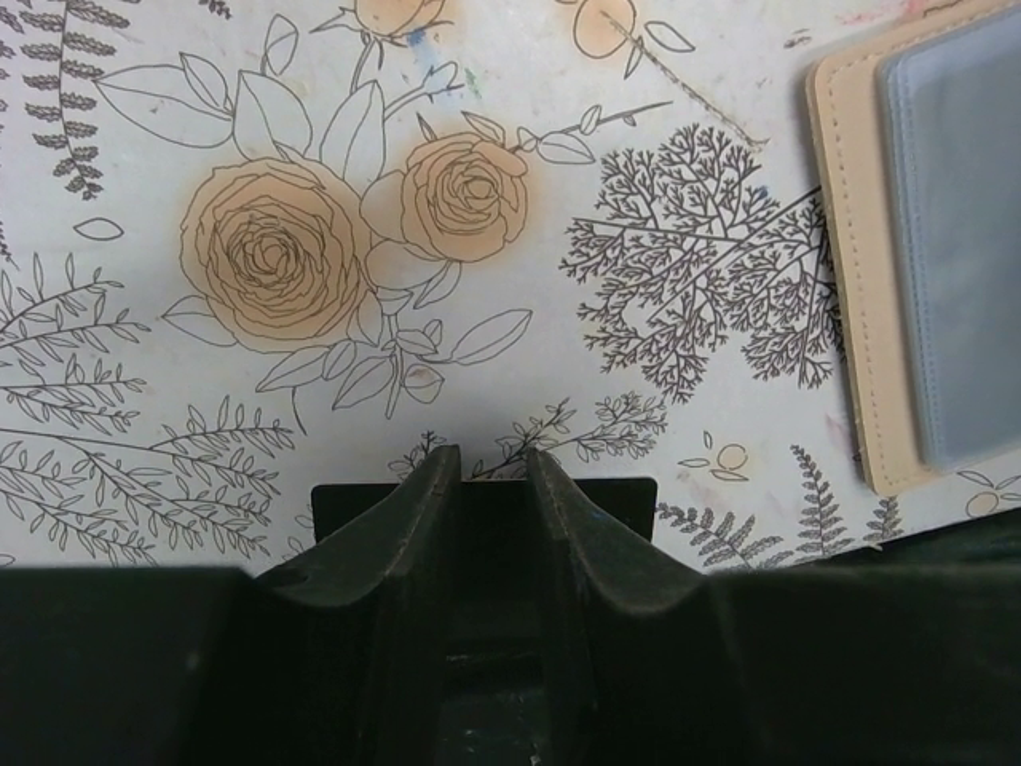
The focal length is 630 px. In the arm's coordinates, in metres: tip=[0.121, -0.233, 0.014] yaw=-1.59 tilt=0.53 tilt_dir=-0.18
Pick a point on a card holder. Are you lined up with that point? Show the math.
Card holder: pixel (951, 88)
Spot straight below the gripper: (490, 460)
Offset right in the picture ≈ 0.088 m
Offset up in the picture ≈ 0.082 m
Picture right, in the arm's axes = (cos(yaw), sin(yaw)) = (cos(-1.59), sin(-1.59)) = (-0.019, -1.000)
Picture up, in the arm's axes = (-sin(yaw), cos(yaw)) = (1.000, -0.019)
Move = offset right × picture right + offset up × picture up = 0.088 × (-0.019, -1.000) + 0.082 × (1.000, -0.019) = (0.080, -0.090) m
Goal = tip + move = (0.121, -0.233) + (0.080, -0.090) = (0.201, -0.323) m
Distance to move = √(0.080² + (-0.090)²) = 0.120 m
Lined up (within 0.02 m)? 0.120 ≥ 0.02, so no
